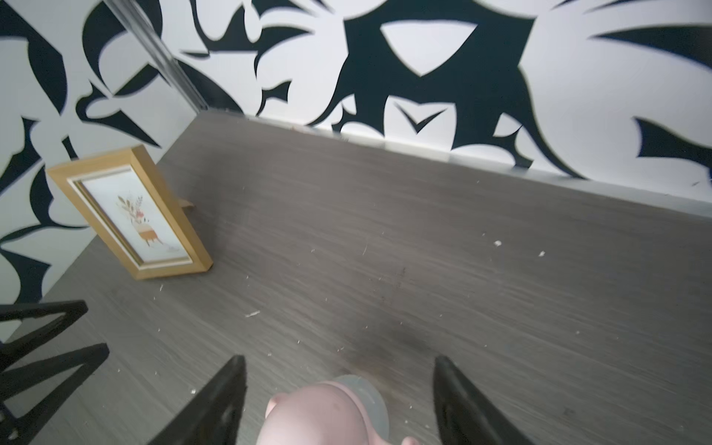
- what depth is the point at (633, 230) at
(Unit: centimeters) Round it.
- 31 centimeters
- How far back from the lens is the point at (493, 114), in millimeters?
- 350 millimeters
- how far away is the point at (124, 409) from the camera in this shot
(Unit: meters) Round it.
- 0.35 meters
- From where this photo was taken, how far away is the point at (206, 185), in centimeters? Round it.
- 52 centimeters
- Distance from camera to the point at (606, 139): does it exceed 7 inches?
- yes
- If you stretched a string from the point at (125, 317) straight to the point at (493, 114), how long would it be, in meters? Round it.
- 0.65 meters
